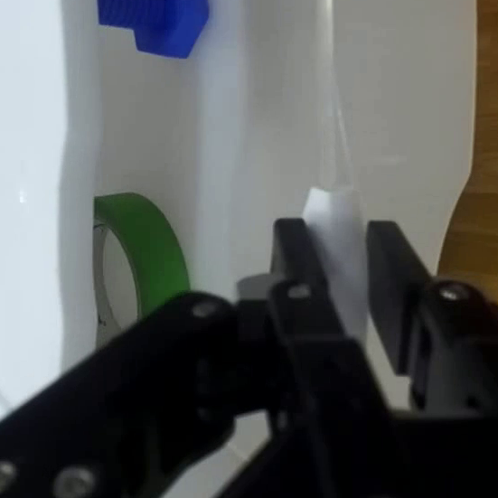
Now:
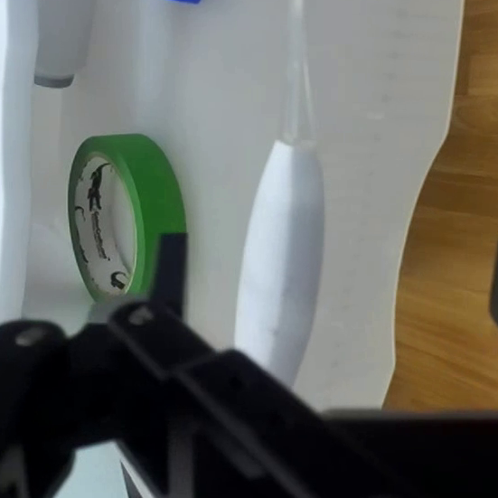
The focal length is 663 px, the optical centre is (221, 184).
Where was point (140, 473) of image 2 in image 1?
on the gripper
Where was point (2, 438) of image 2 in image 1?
on the gripper
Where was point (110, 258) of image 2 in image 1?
hidden
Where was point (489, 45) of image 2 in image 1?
out of view
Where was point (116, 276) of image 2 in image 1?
hidden
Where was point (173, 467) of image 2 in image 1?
on the gripper
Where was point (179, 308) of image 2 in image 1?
on the gripper
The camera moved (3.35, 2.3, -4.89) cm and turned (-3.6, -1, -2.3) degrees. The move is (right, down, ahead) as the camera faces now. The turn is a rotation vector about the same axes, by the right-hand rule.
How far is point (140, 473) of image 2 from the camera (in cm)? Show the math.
In image 1: it moves with the camera, so can't triangulate
Depth ≈ 11.2 cm
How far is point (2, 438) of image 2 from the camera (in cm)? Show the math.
In image 1: it moves with the camera, so can't triangulate
Depth ≈ 8.8 cm
